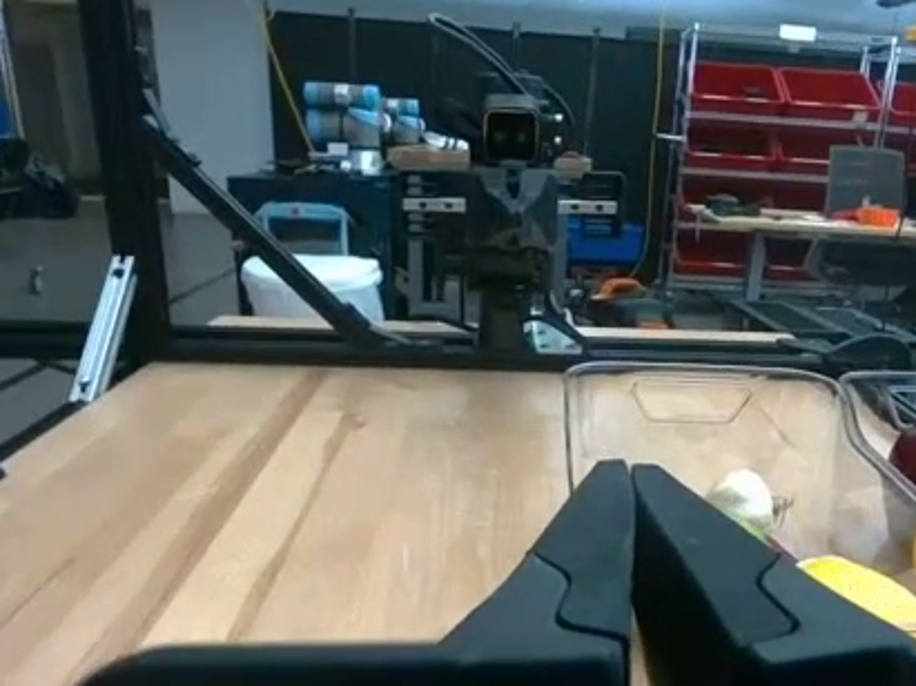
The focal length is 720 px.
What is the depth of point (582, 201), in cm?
59.1
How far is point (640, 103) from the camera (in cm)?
409.5
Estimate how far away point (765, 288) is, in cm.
372.2
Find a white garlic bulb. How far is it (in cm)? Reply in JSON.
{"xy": [743, 500], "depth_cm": 43.0}
